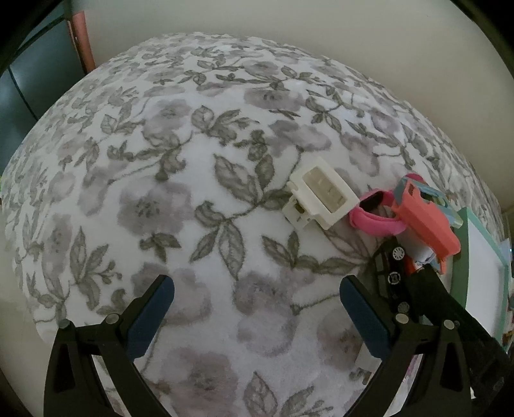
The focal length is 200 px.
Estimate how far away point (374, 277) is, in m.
0.145
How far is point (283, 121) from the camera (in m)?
0.203
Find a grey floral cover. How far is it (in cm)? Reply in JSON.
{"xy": [161, 165], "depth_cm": 16.9}
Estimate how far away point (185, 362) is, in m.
0.110
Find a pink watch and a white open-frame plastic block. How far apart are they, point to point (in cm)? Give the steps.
Pink watch: at (375, 225), depth ~ 13.5 cm
White open-frame plastic block: at (322, 184), depth ~ 15.1 cm
Offset in the image plane ~ 5.2 cm
Depth offset = 15.1 - 13.5 = 1.6 cm
Total distance = sqrt(offset in the image plane**2 + depth offset**2) = sqrt(5.2**2 + 1.6**2) = 5.4 cm
